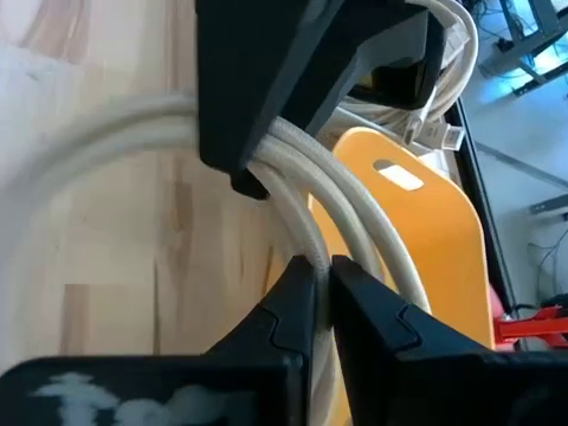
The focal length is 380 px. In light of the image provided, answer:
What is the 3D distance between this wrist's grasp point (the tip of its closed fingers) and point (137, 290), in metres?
0.136

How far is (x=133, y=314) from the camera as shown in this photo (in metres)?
0.202

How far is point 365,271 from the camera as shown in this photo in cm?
9.5

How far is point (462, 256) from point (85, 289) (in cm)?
24.6

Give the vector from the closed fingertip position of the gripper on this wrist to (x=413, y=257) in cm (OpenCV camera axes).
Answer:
(9.3, 1.7, 20.2)

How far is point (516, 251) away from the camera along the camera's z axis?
7.608 ft

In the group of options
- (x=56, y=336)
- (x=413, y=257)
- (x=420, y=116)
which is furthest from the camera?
(x=413, y=257)

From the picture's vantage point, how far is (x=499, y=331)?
291mm

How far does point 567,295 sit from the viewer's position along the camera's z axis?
2.216 meters

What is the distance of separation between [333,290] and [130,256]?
0.147 metres

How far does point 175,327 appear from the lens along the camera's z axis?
0.695ft

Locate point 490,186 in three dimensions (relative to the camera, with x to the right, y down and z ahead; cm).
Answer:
(131.3, -16.9, 240.0)

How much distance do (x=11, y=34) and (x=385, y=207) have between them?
10.36 inches

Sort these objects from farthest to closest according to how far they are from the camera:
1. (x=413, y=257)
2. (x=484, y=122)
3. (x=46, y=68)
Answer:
(x=484, y=122), (x=413, y=257), (x=46, y=68)

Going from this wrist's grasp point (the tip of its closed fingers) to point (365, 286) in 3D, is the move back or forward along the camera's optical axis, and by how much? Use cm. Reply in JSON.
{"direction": "back", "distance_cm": 2.3}

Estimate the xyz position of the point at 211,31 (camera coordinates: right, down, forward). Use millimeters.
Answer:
(-16, -41, 86)

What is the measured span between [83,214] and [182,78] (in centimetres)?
12.1

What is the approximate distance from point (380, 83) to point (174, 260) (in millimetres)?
148

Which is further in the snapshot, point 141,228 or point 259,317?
point 141,228

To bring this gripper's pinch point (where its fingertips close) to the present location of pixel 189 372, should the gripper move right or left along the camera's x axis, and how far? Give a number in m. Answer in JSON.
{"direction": "left", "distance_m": 0.022}

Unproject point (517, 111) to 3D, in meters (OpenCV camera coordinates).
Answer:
(1.936, -0.838, 3.115)

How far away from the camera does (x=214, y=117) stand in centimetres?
8.9

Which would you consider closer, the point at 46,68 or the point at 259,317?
the point at 259,317

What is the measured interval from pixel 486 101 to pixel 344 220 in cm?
319.3

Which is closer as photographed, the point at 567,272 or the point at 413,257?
the point at 413,257

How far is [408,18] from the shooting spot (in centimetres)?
11.3

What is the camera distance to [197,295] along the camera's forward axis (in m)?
0.225
